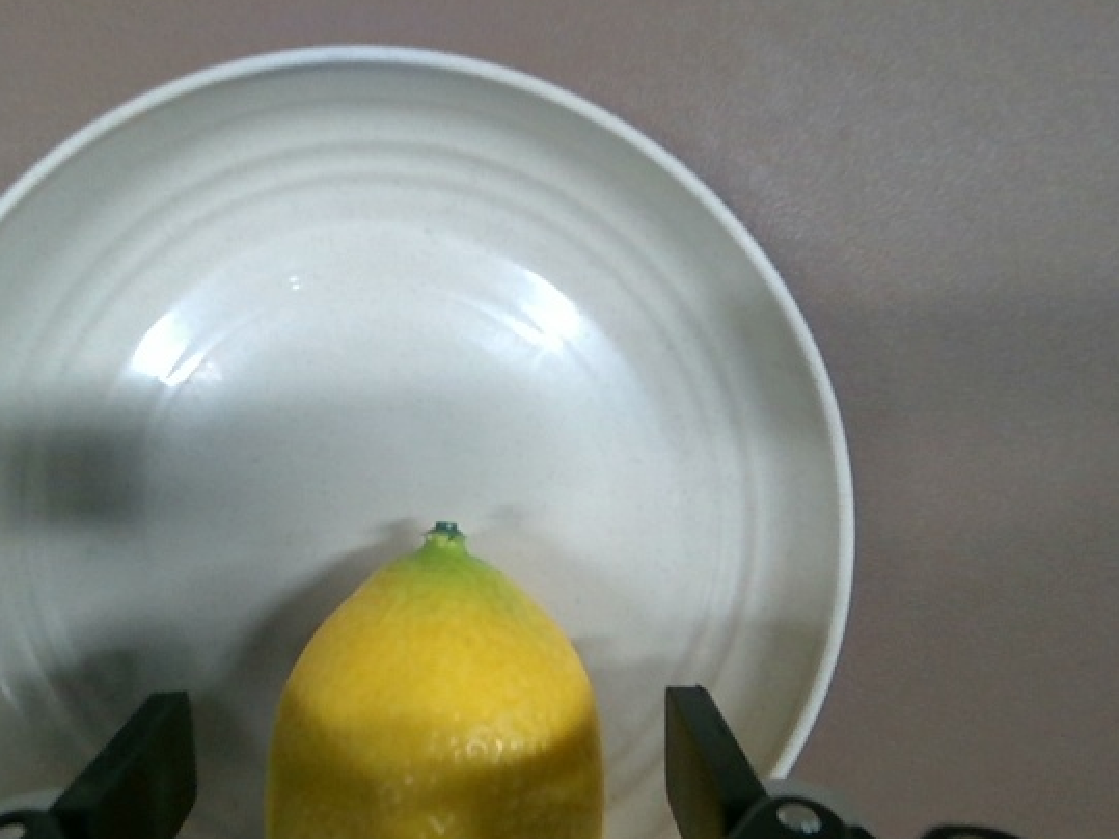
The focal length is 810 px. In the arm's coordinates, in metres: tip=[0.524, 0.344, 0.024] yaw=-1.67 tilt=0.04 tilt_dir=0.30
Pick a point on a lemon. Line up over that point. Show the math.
Lemon: at (437, 727)
Spot straight below the gripper: (432, 700)
Gap right in the image ≈ 0.004 m
Gap up in the image ≈ 0.013 m, after correcting for the viewing angle (in raw pixels, the point is below the landing spot)
Image right, in the arm's axes = (cos(yaw), sin(yaw)) = (cos(-1.67), sin(-1.67)) = (-0.099, -0.995)
Image up, in the arm's axes = (-sin(yaw), cos(yaw)) = (0.995, -0.099)
Move = gap right * image right + gap up * image up = 0.004 * (-0.099, -0.995) + 0.013 * (0.995, -0.099) = (0.013, -0.005) m
Goal = tip + move = (0.524, 0.344) + (0.013, -0.005) = (0.537, 0.339) m
Length of the move = sqrt(0.013^2 + (-0.005)^2) = 0.014 m
Lined up before moving (within 0.02 m)? 0.014 < 0.02, so yes
